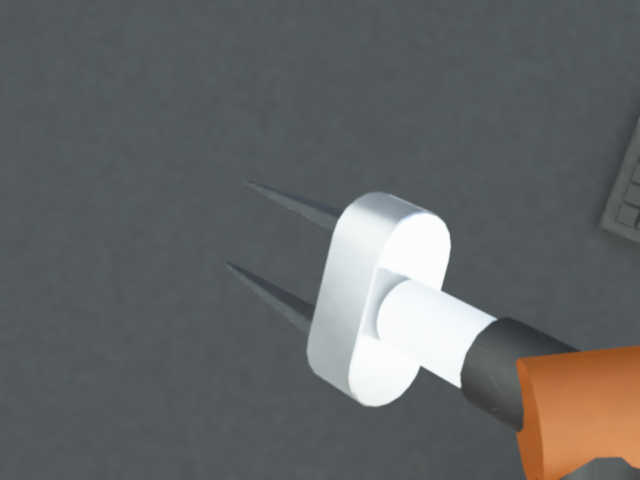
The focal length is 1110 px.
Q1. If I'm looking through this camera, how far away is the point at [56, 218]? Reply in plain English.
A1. I'd estimate 98.6 cm.

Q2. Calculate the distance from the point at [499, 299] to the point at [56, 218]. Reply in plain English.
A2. ~39.8 cm

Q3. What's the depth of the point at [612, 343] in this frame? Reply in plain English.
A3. Around 97.1 cm.

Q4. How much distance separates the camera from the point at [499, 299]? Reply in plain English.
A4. The camera is 97.7 cm from the point at [499, 299].

